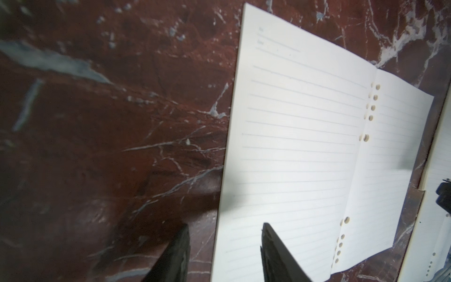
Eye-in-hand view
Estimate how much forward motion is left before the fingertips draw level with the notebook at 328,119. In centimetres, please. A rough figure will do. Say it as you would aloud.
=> Seven centimetres.
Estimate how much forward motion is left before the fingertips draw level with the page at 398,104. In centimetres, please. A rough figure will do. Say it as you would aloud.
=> Twelve centimetres.
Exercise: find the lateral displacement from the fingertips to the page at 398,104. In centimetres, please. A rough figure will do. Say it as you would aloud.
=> Right by twenty centimetres.
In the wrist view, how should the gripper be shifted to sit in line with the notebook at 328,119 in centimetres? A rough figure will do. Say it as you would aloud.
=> Right by nine centimetres, up by four centimetres.
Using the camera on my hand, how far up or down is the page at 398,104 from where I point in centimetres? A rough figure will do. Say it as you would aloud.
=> Up by four centimetres.
